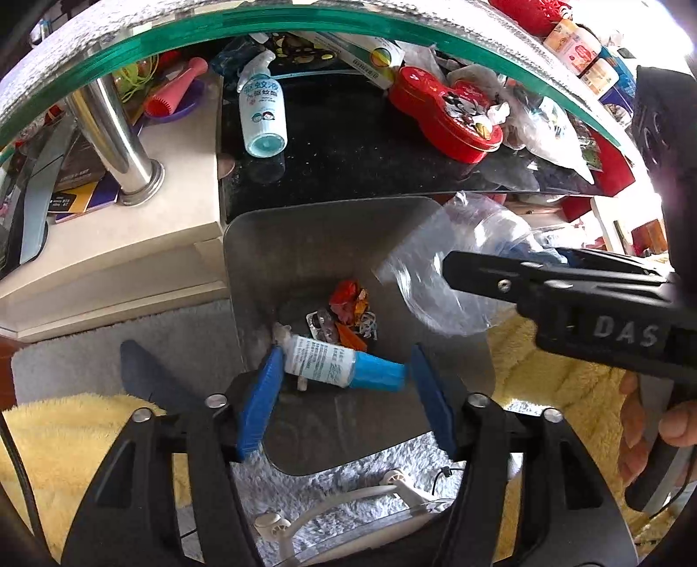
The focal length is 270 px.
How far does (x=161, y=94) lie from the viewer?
16.6cm

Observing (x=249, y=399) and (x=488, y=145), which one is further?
(x=488, y=145)

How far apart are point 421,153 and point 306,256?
0.187 meters

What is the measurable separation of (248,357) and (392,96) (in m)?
0.325

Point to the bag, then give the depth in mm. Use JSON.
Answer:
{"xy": [425, 280], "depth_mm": 151}

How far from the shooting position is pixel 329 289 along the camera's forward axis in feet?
0.619

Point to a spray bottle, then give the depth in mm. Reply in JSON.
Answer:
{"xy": [261, 114], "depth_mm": 190}

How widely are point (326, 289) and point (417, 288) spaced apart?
0.067 metres

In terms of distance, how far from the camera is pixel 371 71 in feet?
0.852

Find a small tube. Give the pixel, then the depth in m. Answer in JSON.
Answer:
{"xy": [340, 362], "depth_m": 0.106}

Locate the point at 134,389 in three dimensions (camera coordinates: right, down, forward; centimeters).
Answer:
(-33.8, 17.1, 29.4)

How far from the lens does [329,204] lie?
0.681 feet

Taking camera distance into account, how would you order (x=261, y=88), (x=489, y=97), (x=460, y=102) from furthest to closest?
(x=489, y=97)
(x=460, y=102)
(x=261, y=88)

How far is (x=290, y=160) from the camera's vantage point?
229 millimetres

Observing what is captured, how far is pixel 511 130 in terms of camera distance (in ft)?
0.982

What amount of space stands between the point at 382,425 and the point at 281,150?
23.7 centimetres

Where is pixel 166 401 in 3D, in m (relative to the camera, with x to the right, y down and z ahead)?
(-0.276, 0.182, 0.305)

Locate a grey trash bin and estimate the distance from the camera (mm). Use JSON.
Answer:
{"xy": [304, 244], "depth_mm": 193}

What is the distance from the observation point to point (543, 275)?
7.5cm

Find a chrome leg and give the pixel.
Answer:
(117, 139)

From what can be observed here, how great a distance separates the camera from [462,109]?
0.255m
